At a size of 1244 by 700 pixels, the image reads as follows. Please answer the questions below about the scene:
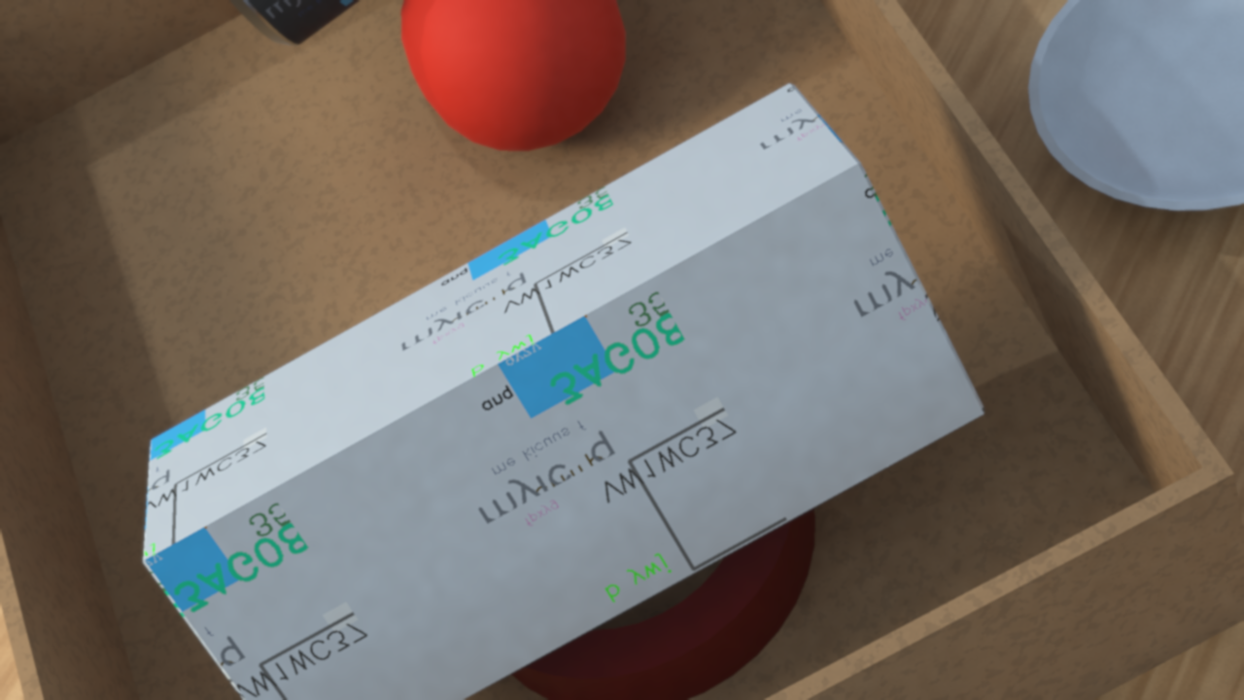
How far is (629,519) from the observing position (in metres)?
0.565

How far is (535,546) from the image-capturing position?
563mm

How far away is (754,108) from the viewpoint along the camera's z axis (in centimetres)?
59.9

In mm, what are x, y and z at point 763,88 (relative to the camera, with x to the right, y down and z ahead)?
(46, -85, 731)

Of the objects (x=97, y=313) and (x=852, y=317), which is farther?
(x=97, y=313)

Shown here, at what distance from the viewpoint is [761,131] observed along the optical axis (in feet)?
1.913

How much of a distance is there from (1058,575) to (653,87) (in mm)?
273

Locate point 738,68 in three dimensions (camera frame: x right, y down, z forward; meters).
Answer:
(0.038, -0.093, 0.739)

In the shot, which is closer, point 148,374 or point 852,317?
point 852,317

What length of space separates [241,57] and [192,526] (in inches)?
12.09

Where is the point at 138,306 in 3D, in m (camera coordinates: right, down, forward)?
(-0.165, -0.015, 0.764)

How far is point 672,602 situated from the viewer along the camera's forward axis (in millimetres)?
638

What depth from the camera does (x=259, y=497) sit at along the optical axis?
54.5 cm

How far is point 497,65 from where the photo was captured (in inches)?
27.21

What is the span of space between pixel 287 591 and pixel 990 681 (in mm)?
176

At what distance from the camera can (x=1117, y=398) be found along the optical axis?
592mm

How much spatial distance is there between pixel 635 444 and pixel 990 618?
9.7 centimetres

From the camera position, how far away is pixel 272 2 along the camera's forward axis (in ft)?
2.270

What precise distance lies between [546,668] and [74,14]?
331 millimetres

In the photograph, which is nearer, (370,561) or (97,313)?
(370,561)

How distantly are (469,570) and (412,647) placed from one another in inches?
1.02
